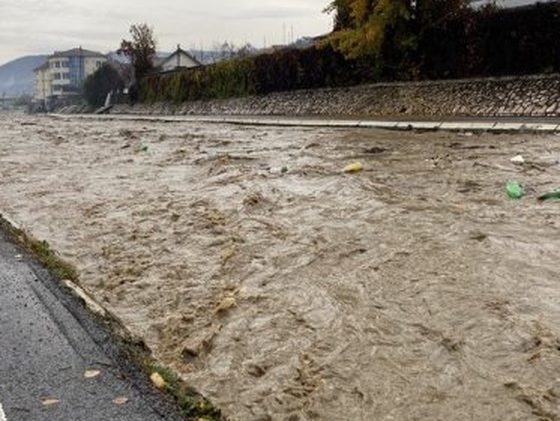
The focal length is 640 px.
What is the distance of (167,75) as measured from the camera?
52477 millimetres

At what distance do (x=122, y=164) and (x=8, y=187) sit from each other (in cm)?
325

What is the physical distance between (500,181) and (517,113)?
38.0ft

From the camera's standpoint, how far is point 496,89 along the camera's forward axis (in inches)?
837

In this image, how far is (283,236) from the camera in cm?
719

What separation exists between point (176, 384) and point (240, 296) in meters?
1.79

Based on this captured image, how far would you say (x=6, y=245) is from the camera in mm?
6666

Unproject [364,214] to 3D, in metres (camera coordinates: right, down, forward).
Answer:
(1.04, 0.05, 7.97)

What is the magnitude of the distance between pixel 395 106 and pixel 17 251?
20.4 m

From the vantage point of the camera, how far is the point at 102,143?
70.5 feet

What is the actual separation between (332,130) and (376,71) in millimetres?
7940

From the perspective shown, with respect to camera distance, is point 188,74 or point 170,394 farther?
point 188,74

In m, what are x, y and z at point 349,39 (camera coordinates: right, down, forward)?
(2.72, -6.73, 25.41)

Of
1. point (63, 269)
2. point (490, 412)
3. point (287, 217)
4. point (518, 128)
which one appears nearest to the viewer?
point (490, 412)

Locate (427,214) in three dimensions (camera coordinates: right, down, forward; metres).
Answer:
(1.76, 0.04, 7.77)

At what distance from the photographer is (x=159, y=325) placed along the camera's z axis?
485cm

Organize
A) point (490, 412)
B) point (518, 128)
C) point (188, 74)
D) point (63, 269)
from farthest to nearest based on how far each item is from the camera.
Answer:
1. point (188, 74)
2. point (518, 128)
3. point (63, 269)
4. point (490, 412)

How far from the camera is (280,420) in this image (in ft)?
11.1

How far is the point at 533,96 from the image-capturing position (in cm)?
1975

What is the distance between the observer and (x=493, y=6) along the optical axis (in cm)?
2312

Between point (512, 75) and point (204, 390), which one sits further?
point (512, 75)

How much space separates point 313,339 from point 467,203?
4.43m

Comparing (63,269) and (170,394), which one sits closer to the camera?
(170,394)
